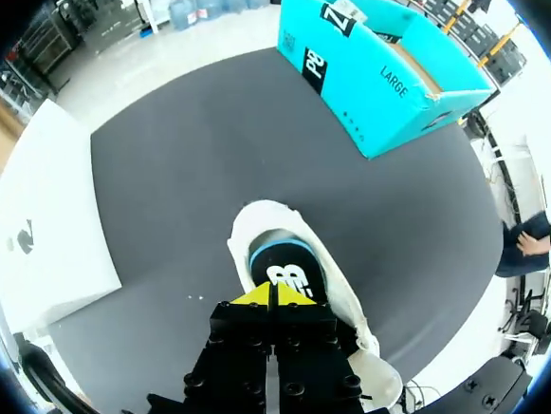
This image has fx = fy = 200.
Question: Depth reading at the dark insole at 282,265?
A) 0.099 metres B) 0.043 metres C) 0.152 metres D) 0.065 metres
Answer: C

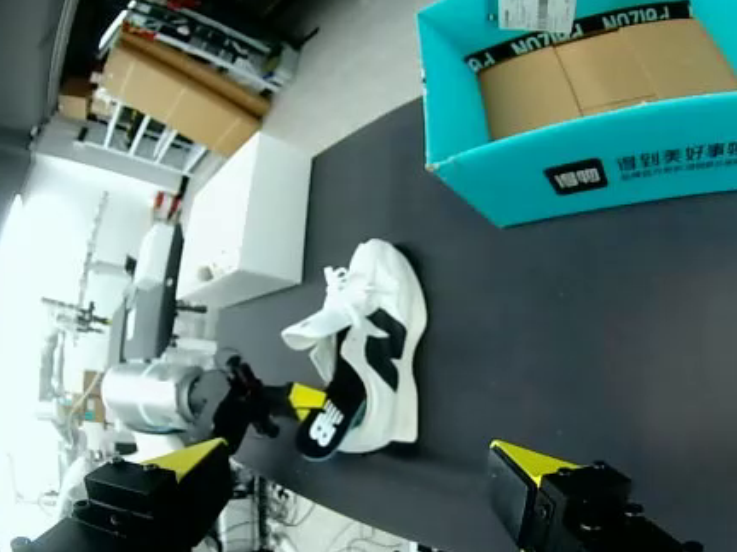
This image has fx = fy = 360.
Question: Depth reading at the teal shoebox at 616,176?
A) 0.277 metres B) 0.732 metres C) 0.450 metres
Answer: A

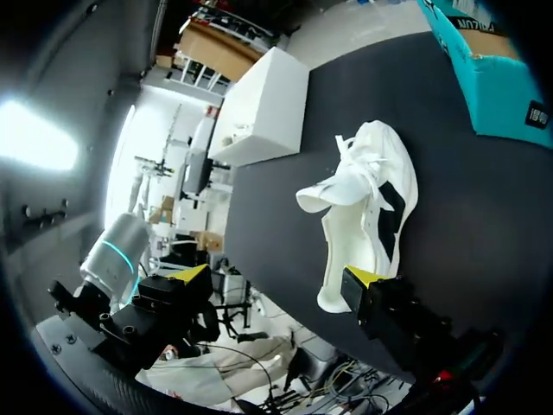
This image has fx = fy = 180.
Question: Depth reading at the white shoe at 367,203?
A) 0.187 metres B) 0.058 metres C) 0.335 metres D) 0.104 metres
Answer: A

